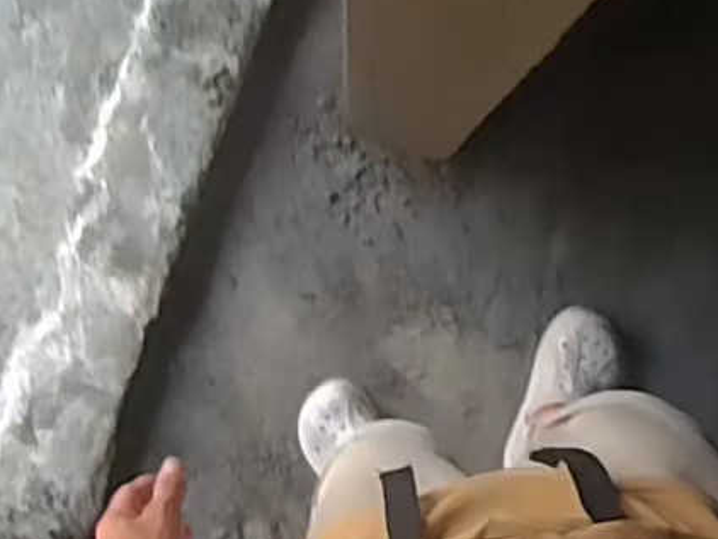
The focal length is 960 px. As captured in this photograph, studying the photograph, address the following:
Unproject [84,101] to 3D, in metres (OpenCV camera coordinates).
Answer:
(-0.389, -0.233, 1.380)

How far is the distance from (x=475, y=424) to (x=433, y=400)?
0.07 m

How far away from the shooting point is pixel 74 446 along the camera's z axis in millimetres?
1336

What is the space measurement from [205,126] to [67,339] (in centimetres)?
35.9

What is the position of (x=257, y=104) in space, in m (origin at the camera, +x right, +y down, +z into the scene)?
(-0.142, -0.224, 1.365)

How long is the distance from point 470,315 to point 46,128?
0.66 metres

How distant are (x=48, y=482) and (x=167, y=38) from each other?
0.64 metres

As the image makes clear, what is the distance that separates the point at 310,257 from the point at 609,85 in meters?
0.47

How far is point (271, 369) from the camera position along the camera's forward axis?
1.39 meters

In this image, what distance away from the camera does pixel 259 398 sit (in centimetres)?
139.0

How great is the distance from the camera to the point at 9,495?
1.33 metres

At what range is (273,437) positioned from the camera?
1.39 m

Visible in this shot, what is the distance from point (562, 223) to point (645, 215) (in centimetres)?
11.7

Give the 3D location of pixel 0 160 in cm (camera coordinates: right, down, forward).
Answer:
(-50.5, -15.0, 136.2)

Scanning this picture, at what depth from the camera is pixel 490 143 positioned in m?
1.38

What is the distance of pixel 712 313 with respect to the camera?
1427 millimetres

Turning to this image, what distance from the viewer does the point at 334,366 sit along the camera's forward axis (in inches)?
54.70

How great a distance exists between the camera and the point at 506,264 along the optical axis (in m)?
1.39
